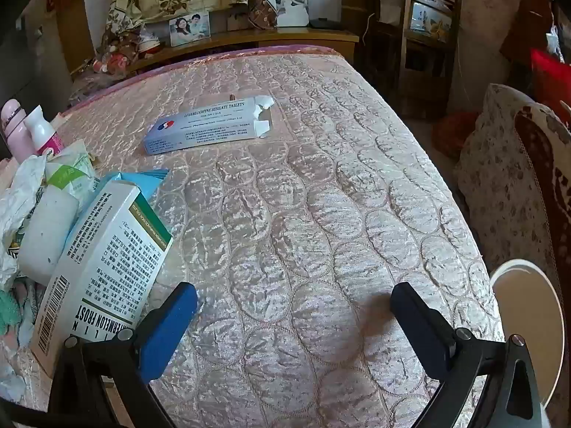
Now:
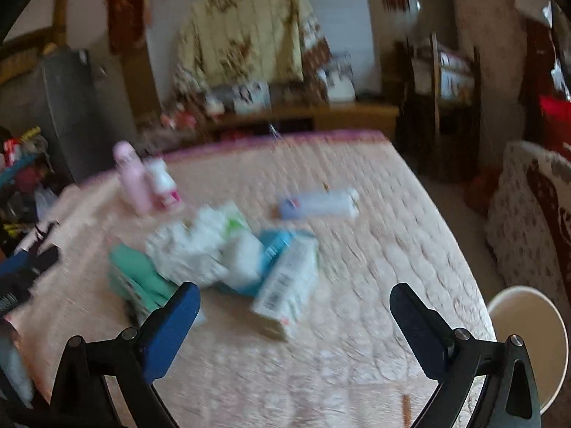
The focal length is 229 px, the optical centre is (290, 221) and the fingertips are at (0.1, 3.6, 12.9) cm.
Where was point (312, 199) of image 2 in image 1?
[196, 117]
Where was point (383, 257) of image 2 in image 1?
[308, 215]
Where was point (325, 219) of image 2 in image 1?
[213, 147]
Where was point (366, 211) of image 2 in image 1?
[287, 129]
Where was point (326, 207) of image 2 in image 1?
[215, 126]
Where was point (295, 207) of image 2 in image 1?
[166, 130]
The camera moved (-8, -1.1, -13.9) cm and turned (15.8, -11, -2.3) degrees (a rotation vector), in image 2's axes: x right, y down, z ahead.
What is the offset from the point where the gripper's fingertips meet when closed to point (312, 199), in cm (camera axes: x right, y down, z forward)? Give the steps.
Same point in image 1: (196, 117)
Lens distortion: too large to triangulate
Estimated depth ≈ 35.1 cm
Right of the camera = (x - centre x) · depth / focal length = (312 - 290) · 35.1 / 229 = 3.4 cm
Down from the camera = (y - centre y) · depth / focal length = (199 - 221) · 35.1 / 229 = -3.4 cm
From the fingertips = (right, down, depth) - fingertips = (3.4, -3.4, 35.1) - (0.1, 3.6, 12.9) = (3.3, -7.0, 22.2) cm
Would closing now pinch that exact spot? no
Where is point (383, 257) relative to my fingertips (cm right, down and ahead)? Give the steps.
Same point in image 1: (308, 215)
Lens distortion: too large to triangulate
Estimated depth ≈ 26.4 cm
Right of the camera ≈ 11.5 cm
Down from the camera ≈ 4.6 cm
From the fingertips = (right, down, depth) - fingertips = (11.5, 4.6, 26.4) - (0.1, 3.6, 12.9) = (11.4, 1.0, 13.5) cm
Would closing now pinch that exact spot? no
